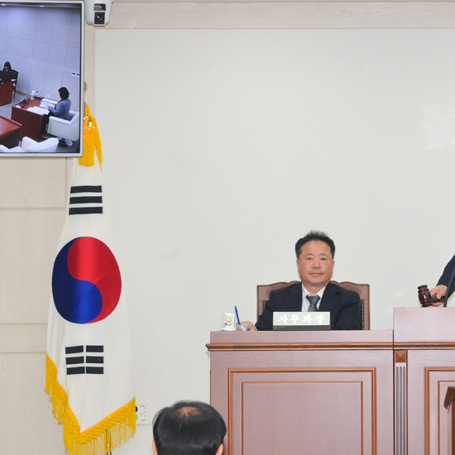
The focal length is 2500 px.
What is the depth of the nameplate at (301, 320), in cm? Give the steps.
Endpoints: (272, 321), (330, 320)
Actual size ≈ 25.0 cm
Apparent size = √((330 − 272)² + (321 − 320)²) = 58 px
Distance = focal length × actual size ÷ apparent size = 2500 × 25.0 ÷ 58 = 1077.6 cm
